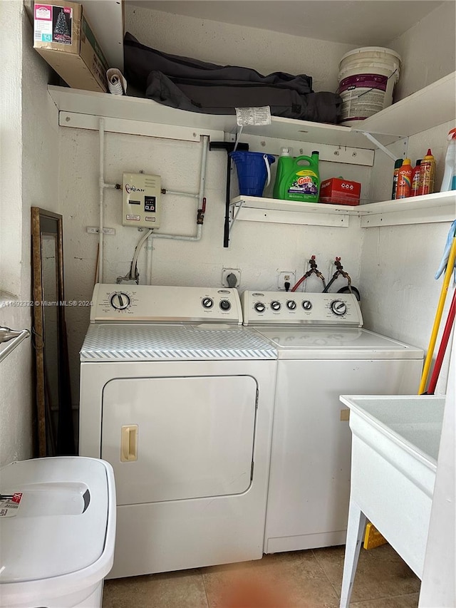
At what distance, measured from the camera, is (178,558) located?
5.80 feet

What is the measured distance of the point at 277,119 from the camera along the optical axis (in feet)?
6.69

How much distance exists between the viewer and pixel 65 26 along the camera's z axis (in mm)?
1445

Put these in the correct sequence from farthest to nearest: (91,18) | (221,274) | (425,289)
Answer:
(221,274) → (425,289) → (91,18)

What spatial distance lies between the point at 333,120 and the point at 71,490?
2.02 m

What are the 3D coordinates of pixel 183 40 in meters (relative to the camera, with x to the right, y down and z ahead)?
(-0.24, -1.39, 2.23)

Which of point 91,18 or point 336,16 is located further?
point 336,16

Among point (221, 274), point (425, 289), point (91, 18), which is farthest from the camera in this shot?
point (221, 274)

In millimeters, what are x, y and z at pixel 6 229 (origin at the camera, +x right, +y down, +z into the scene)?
(-754, -255, 1438)

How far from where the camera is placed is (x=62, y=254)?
2.05m

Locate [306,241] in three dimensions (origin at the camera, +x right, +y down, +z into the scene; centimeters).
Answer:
(46, -37, 249)

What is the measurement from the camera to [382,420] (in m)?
1.43

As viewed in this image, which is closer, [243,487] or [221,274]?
[243,487]

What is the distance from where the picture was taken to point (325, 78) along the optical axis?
7.95ft

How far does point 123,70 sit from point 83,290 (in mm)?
1094

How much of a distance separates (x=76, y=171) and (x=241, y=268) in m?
1.01

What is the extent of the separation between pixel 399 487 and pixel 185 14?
2.37 meters

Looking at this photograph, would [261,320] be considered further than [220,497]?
Yes

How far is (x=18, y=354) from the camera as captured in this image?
1.49m

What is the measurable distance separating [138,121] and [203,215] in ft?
1.89

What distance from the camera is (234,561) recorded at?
183cm

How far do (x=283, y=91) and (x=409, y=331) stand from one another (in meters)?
1.35

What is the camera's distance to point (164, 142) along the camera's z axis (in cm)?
225
